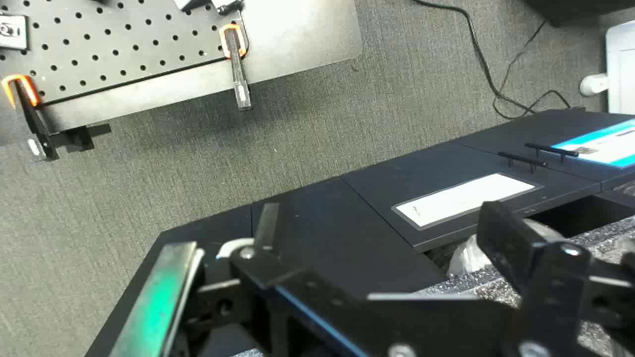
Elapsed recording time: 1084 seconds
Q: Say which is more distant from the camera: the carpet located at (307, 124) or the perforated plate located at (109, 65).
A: the carpet
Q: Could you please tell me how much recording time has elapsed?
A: The elapsed recording time is 1084 seconds.
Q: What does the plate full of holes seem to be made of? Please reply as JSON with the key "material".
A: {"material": "metal"}
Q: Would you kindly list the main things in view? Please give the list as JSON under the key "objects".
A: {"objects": ["perforated plate", "clamps with orange parts", "carpet", "black cable", "black cabinets", "white label", "blue and white label", "black gripper parts"]}
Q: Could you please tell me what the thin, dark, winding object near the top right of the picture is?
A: A black cable
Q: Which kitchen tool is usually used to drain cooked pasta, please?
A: A colander
